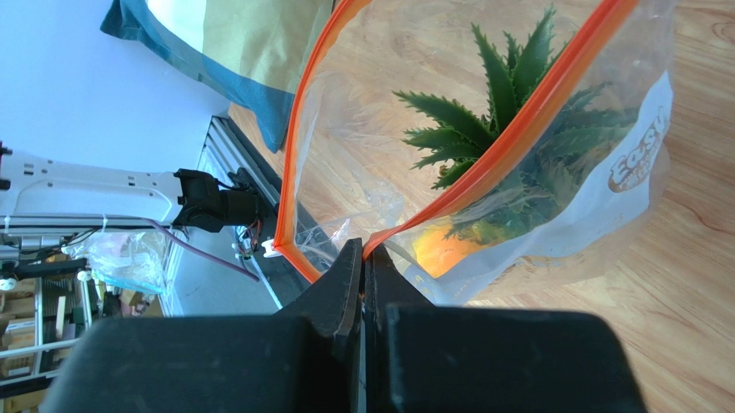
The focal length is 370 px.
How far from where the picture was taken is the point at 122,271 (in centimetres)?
106.7

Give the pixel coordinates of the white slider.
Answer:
(271, 250)

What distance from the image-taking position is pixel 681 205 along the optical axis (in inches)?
9.84

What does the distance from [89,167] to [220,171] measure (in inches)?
12.83

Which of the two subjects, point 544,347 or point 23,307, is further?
point 23,307

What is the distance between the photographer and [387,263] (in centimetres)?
11.5

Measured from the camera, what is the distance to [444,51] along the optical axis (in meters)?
0.396

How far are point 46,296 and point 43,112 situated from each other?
457.4 centimetres

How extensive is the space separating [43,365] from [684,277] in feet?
17.136

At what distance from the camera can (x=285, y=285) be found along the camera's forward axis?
0.592 meters

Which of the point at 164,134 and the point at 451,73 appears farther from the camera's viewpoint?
the point at 164,134

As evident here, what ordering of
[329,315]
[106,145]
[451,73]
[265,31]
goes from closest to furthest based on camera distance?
[329,315], [451,73], [265,31], [106,145]

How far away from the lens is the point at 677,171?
0.828 feet

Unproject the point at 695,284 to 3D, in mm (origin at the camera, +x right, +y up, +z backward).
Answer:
(221, -53, -243)

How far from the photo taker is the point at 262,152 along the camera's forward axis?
2.227 feet

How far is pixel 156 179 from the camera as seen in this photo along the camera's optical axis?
0.534 meters

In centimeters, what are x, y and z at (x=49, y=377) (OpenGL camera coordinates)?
(-321.0, -176.7, -375.4)

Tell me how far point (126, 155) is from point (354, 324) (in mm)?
895
